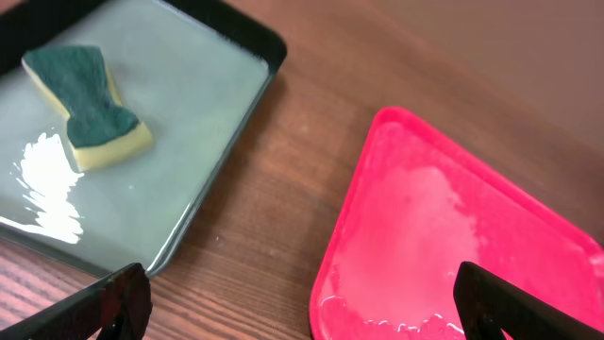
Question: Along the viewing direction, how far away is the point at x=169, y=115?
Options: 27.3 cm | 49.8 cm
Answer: 27.3 cm

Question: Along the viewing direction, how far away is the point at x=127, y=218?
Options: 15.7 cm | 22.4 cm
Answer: 22.4 cm

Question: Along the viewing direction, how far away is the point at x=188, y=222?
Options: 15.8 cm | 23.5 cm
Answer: 23.5 cm

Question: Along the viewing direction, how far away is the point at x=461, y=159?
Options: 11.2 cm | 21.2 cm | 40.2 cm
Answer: 40.2 cm

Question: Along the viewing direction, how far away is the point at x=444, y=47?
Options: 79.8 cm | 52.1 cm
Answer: 52.1 cm

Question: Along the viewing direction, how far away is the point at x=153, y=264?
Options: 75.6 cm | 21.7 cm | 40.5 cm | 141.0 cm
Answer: 21.7 cm

